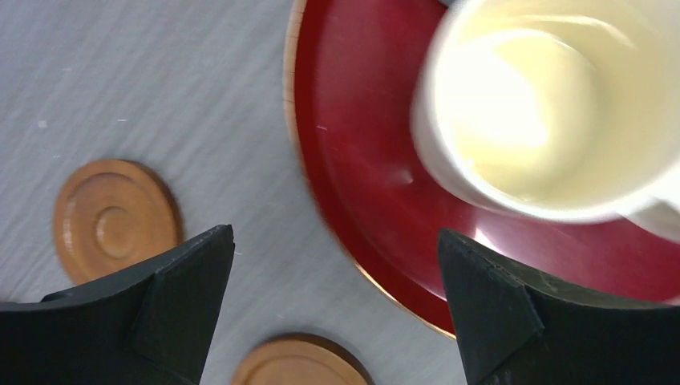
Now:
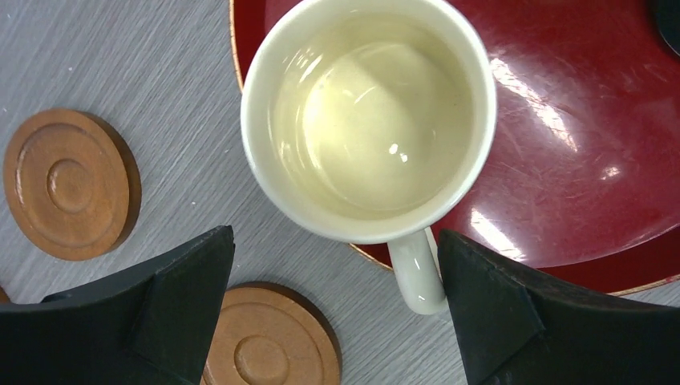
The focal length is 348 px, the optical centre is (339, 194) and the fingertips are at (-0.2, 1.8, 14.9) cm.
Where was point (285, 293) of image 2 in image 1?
[328, 346]
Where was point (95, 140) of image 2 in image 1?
[143, 189]
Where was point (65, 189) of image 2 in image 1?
[111, 235]
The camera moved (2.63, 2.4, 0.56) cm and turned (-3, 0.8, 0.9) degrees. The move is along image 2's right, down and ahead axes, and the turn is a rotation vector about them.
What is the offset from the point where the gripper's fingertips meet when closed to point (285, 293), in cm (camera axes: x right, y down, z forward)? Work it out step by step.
Same point in image 1: (328, 346)
Lens distortion: small
Without the rotation = (328, 346) rotated by (3, -0.8, -0.9) degrees = (326, 325)
Shift in x = 326 - 285 = 41 px
Pixels from centre = 326 - 339 = -13 px
Depth = (focal length * move right - pixels from centre * move ahead) / shift = (348 * 2.63 - (-13) * 0.56) / 41 = (915.24 - (-7.28)) / 41 = 922.52 / 41 = 22.5 cm
Right of the camera = (x - centre x) * depth / focal length = (285 - 339) * 22.5 / 348 = -3.5 cm
Down from the camera = (y - centre y) * depth / focal length = (293 - 194) * 22.5 / 348 = 6.4 cm
Offset = (right, down, depth) - fingertips = (-3.5, 6.4, 22.5) - (-0.2, 1.8, 14.9) = (-3.3, 4.6, 7.6) cm
Between the fingers? no
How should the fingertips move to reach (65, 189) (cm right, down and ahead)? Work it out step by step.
Same point in image 1: (111, 235)
Lens distortion: small
Without the rotation = (111, 235) rotated by (3, -0.8, -0.9) degrees = (106, 221)
Shift in x = 106 - 65 = 41 px
Pixels from centre = 106 - 339 = -233 px
Depth = (focal length * move right - pixels from centre * move ahead) / shift = (348 * 2.63 - (-233) * 0.56) / 41 = (915.24 - (-130.48)) / 41 = 1045.72 / 41 = 25.5 cm
Right of the camera ~ -20.4 cm
Down from the camera ~ -0.4 cm
Offset = (right, down, depth) - fingertips = (-20.4, -0.4, 25.5) - (-0.2, 1.8, 14.9) = (-20.2, -2.2, 10.6) cm
Between the fingers? no
